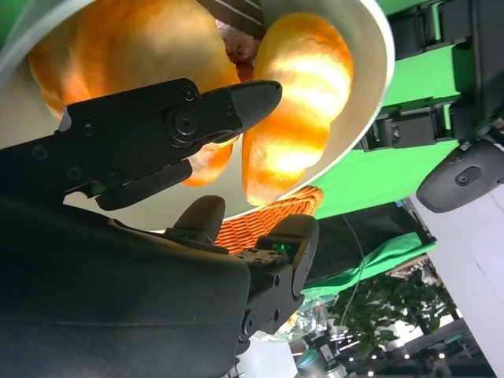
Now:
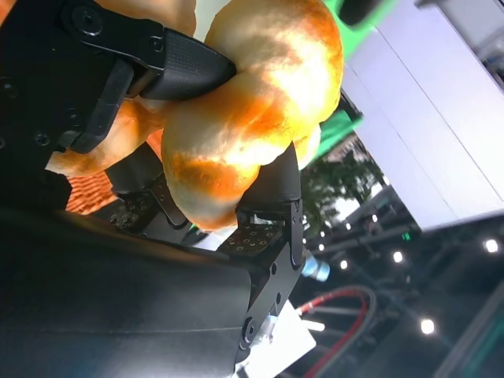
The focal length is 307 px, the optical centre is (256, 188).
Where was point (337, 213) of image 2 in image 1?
[395, 337]
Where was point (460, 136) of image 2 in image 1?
out of view
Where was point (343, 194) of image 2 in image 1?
[405, 316]
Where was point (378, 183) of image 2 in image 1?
[449, 314]
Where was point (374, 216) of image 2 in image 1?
[441, 353]
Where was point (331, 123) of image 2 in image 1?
[398, 243]
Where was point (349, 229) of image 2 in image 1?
[407, 359]
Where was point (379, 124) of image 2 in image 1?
[455, 249]
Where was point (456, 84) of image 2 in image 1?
out of view
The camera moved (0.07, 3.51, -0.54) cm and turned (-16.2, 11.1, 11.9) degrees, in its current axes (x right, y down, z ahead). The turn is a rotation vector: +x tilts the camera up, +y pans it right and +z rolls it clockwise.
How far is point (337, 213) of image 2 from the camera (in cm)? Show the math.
Same point in image 1: (395, 337)
Lens distortion: small
With the camera's turn undone = (395, 337) rotated by (16.2, -11.1, -11.9) degrees = (336, 214)
Shift in x = 336 - 337 = -1 px, too small to triangulate
Depth ≈ 465.7 cm
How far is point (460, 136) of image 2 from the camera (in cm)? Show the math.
Same point in image 1: out of view, so can't triangulate
Depth ≈ 211.2 cm
